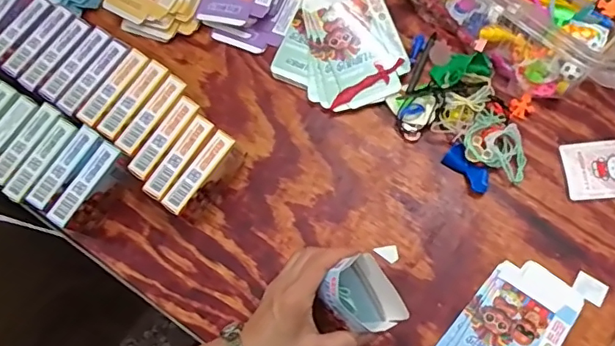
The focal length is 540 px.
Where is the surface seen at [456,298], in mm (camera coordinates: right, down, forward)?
(153, 129, 545)

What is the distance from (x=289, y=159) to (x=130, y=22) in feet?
0.828

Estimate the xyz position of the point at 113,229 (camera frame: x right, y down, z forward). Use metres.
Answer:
(-0.207, 0.061, 0.585)

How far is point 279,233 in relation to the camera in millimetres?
576

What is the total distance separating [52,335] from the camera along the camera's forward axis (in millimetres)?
830

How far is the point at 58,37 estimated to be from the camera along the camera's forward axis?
58.5cm

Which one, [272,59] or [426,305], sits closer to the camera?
[426,305]

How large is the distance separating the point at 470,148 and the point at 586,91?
16.2cm

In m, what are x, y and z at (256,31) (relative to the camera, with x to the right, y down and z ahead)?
(-0.058, -0.164, 0.636)

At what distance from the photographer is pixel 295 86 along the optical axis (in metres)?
0.627

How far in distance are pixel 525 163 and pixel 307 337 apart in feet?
0.992

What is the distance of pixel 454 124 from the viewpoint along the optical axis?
1.913 ft

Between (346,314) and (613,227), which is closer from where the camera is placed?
(346,314)

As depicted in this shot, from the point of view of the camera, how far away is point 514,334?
1.715ft

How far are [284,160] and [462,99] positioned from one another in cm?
20.4

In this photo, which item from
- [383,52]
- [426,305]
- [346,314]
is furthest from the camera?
[383,52]

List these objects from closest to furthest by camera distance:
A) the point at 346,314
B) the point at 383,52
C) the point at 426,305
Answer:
the point at 346,314, the point at 426,305, the point at 383,52

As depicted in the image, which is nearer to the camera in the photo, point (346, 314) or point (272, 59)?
point (346, 314)

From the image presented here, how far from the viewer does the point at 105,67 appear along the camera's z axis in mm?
570

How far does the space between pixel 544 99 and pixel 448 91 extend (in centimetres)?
11.4

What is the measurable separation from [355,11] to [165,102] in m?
0.236

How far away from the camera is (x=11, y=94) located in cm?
57.0

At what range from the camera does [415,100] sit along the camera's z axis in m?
0.597
